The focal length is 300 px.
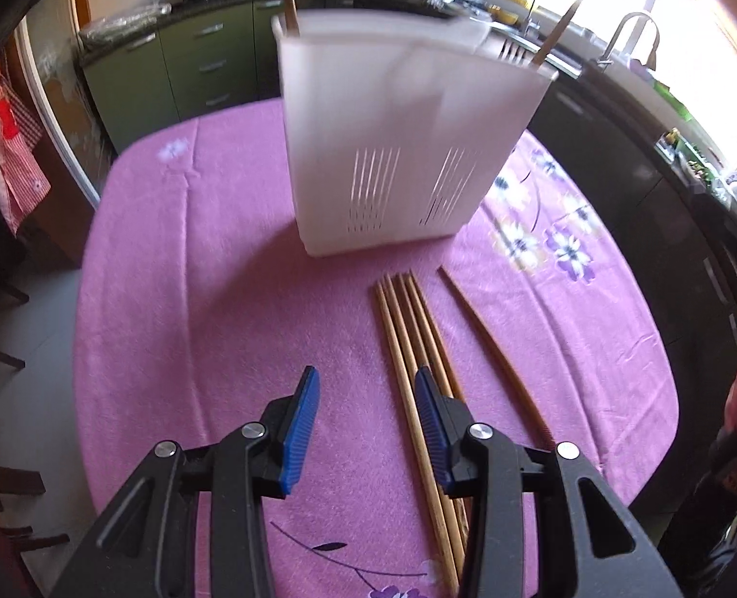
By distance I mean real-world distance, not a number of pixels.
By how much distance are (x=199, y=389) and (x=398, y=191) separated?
6.99 inches

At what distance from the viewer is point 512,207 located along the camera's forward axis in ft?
0.892

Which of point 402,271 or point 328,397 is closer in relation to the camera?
point 328,397

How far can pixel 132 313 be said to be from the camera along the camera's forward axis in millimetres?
177

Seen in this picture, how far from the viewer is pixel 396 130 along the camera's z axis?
126 millimetres

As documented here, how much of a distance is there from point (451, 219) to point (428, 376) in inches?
5.77

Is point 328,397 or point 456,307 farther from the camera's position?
point 456,307

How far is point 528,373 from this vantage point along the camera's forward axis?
7.76 inches

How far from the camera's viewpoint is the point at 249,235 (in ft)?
0.716

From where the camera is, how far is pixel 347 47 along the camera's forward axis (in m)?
0.080

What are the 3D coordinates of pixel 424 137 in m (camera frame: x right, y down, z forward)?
(0.029, -0.082, 0.134)

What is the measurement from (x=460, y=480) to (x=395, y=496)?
0.380 ft

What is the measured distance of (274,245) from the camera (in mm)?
217

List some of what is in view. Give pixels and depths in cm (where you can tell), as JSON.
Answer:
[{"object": "sink counter", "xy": [607, 83]}, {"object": "pink tablecloth", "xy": [200, 275], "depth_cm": 19.9}, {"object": "white slotted utensil holder", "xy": [397, 140], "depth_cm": 13.2}]

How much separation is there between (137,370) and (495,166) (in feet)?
0.928

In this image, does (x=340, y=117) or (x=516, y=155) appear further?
(x=516, y=155)

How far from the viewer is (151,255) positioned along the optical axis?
20.0 centimetres

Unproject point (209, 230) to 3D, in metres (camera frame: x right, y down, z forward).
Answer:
(-0.131, -0.057, 0.217)
